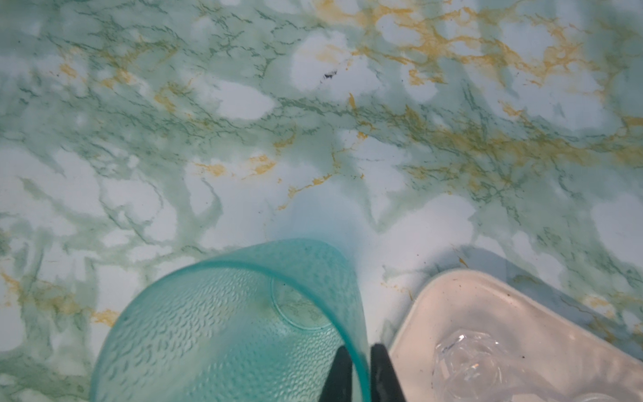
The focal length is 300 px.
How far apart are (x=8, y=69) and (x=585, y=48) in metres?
0.39

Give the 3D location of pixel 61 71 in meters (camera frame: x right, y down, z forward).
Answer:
(-0.176, -0.083, 0.227)

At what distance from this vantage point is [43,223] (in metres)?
0.23

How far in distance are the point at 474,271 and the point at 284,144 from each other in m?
0.14

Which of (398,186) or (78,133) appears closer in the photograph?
(398,186)

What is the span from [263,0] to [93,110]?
0.445 ft

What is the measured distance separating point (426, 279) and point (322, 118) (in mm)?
120

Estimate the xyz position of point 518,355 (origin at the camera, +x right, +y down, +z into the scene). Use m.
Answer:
(0.124, 0.091, 0.175)

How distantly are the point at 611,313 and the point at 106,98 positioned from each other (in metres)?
0.36

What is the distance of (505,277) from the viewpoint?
0.586 ft

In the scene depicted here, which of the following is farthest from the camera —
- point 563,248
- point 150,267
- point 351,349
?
point 150,267

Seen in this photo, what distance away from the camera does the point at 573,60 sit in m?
0.17

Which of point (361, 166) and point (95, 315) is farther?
point (95, 315)

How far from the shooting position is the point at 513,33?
173mm

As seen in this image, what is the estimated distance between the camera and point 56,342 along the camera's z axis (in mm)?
233

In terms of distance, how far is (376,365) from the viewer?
8.1cm

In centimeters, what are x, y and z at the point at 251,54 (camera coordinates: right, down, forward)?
(-4.5, -9.2, 20.3)

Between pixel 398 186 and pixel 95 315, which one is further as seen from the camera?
pixel 95 315

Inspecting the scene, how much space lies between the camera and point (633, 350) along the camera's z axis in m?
0.17

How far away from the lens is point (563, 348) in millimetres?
170

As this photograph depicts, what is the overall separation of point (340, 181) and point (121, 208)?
151 mm

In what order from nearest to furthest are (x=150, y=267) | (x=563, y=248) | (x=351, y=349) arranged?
(x=351, y=349) → (x=563, y=248) → (x=150, y=267)

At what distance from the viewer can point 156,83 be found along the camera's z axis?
215 mm
